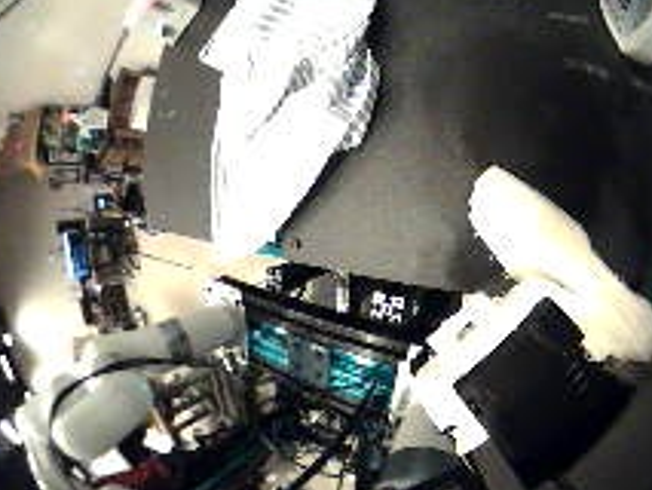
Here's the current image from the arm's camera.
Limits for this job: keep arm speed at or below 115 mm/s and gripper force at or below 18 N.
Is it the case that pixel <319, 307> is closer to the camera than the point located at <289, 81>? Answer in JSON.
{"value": false}
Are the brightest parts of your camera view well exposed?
No, the brightest areas are overexposed and have lost much of their detail.
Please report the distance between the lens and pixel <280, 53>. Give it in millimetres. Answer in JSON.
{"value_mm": 186}
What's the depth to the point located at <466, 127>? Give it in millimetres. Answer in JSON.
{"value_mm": 168}
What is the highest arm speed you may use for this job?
I may move the arm at up to 115 mm/s.
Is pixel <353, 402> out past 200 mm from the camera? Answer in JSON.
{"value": true}
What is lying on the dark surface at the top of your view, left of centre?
A white cloth
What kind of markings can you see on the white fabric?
It has faint grey markings, clearest towards its upper right side.
